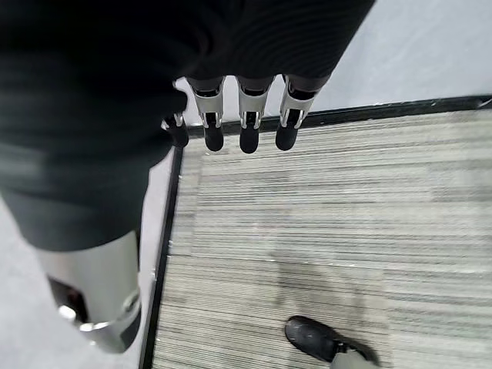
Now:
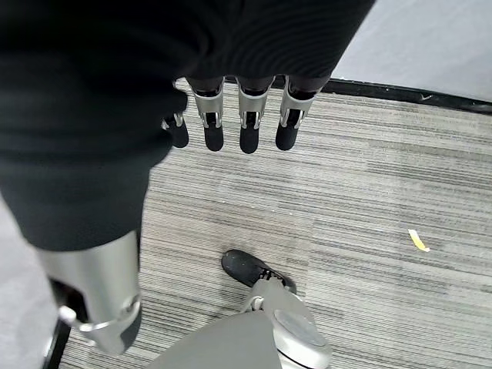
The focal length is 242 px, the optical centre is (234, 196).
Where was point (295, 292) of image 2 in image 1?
[378, 363]
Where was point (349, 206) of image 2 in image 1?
[423, 246]
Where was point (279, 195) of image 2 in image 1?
[333, 244]
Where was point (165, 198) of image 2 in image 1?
[213, 263]
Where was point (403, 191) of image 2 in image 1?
[487, 218]
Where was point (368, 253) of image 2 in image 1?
[461, 303]
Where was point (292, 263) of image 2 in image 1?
[367, 327]
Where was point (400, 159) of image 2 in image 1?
[472, 179]
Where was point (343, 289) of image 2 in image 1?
[439, 354]
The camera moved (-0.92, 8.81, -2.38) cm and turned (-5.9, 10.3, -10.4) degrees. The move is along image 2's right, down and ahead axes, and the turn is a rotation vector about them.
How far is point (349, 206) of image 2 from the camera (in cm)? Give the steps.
In image 1: (423, 246)
Lens distortion: small
Without the rotation = (423, 246) rotated by (5.9, -10.3, 10.4) degrees = (350, 242)
Disparity in y = 242 - 206 = 36 px
Pixels from centre = 242 - 196 = 46 px
Depth = (focal length * move down - pixels from centre * move ahead) / disparity = (242 * 8.81 - 46 * (-2.38)) / 36 = (2132.02 - (-109.48)) / 36 = 2241.5 / 36 = 62.3 cm
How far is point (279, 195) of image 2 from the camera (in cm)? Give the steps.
In image 1: (333, 244)
Lens distortion: small
Without the rotation = (333, 244) rotated by (5.9, -10.3, 10.4) degrees = (277, 229)
Disparity in y = 229 - 195 = 34 px
Pixels from centre = 229 - 196 = 33 px
Depth = (focal length * move down - pixels from centre * move ahead) / disparity = (242 * 8.81 - 33 * (-2.38)) / 34 = (2132.02 - (-78.54)) / 34 = 2210.56 / 34 = 65.0 cm
